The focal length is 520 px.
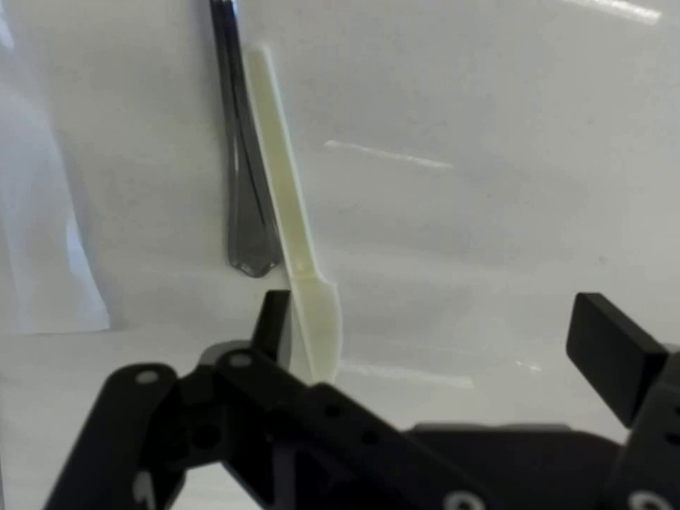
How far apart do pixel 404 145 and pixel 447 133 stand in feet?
0.048

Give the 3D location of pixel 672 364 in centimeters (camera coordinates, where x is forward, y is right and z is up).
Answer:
(11.5, 7.3, -2.4)

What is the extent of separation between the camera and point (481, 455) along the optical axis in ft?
0.291

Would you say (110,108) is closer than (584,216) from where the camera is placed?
Yes

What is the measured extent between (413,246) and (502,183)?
39 millimetres

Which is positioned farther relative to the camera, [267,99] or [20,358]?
[20,358]

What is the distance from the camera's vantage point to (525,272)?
0.206 m

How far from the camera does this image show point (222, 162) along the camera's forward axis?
0.564ft

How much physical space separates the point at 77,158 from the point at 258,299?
0.081 metres

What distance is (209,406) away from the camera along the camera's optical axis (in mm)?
111

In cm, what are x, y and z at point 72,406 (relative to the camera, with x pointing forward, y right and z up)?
(23.0, -11.9, -6.8)

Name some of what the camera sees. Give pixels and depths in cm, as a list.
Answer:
- knife (291, 226): 18.7 cm

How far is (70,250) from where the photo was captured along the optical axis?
184 mm

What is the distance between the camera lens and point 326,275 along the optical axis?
0.657 ft

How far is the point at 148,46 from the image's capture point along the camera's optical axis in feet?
0.494

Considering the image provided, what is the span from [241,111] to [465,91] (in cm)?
7.1

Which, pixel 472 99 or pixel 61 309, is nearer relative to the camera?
pixel 472 99

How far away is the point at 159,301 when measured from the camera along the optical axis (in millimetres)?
201
